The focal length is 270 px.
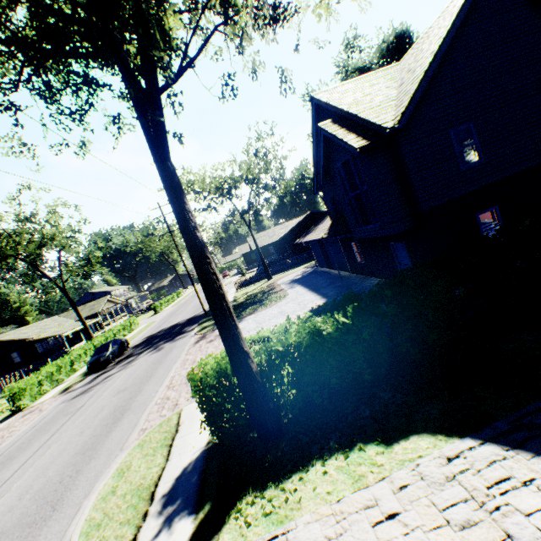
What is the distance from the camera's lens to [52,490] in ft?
27.4

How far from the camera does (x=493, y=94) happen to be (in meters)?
10.8

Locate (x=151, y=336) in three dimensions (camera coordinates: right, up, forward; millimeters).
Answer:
(-12554, -7014, 28594)

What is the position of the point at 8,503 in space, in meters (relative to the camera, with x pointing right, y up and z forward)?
(-8.39, -7.45, 8.65)

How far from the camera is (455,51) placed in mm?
10562

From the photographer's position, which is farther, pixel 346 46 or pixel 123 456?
pixel 346 46

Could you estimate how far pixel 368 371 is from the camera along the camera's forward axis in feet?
23.6

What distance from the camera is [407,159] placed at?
10.6 m

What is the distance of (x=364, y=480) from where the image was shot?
4.91m

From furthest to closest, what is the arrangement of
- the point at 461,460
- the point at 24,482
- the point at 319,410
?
the point at 24,482, the point at 319,410, the point at 461,460

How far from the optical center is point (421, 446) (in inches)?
201

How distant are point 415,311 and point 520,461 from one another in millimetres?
3718

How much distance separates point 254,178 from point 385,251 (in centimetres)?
2373

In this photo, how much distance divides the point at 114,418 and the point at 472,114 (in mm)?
19597

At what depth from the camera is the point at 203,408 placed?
22.7 feet

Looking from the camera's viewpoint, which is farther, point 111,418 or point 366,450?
point 111,418

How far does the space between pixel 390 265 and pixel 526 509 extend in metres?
12.3

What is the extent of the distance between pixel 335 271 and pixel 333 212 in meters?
6.44

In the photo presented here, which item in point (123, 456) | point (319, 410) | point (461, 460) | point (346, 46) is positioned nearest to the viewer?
point (461, 460)

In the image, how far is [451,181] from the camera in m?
10.9

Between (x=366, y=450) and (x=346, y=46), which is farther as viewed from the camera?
(x=346, y=46)

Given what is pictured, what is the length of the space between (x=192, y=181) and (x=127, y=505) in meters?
29.5

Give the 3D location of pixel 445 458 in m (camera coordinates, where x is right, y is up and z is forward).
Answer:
(3.06, -3.29, 4.74)
